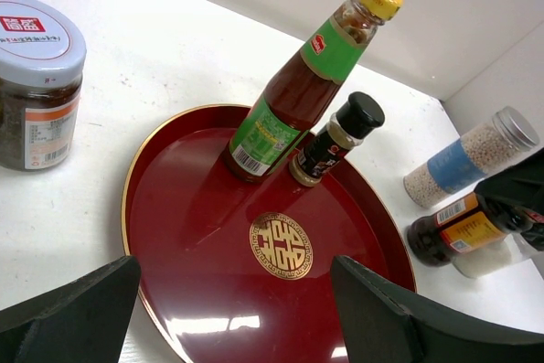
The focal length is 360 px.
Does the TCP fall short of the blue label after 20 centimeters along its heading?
yes

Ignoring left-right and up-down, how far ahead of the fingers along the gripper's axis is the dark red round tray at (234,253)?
9.3 centimeters

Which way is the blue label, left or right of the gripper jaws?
right

